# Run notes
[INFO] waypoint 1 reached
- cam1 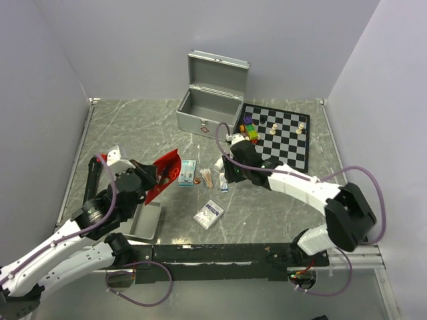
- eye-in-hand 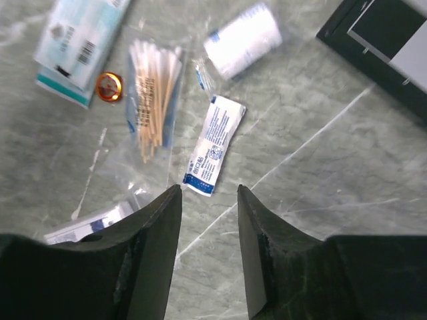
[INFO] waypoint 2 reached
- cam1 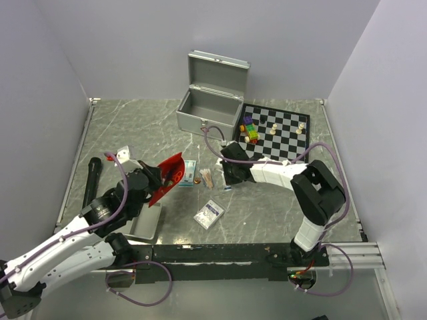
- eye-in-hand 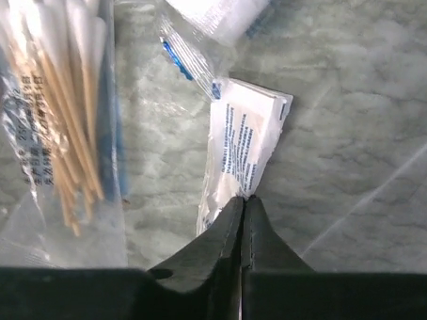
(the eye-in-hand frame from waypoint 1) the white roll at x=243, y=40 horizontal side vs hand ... right
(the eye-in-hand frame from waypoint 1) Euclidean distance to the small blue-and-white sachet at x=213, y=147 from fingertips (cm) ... 7.6
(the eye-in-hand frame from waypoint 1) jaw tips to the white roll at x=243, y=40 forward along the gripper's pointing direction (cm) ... 10.1
